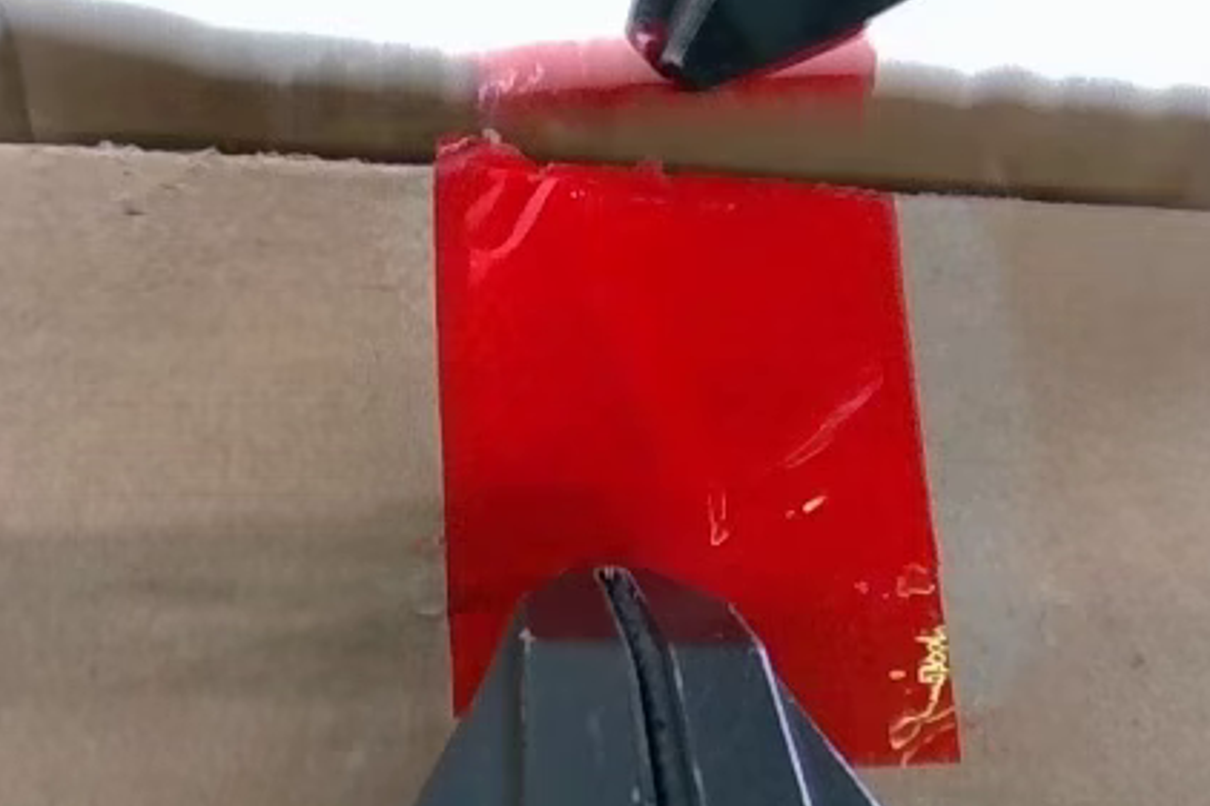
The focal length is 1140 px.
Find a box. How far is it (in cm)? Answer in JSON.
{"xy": [196, 549], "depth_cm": 10.2}
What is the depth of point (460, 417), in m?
0.11
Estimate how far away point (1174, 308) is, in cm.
13.0
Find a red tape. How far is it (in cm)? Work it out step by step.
Position in the image: (683, 434)
Edge pixels: (444, 463), (922, 443)
Size in the image = √((922 - 444)² + (463 - 443)²) = 478 px
Actual size ≈ 5.1 cm
Depth = focal length × actual size / size in the image = 1140 × 5.1 / 478 = 12.2 cm
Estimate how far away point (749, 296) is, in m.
0.12
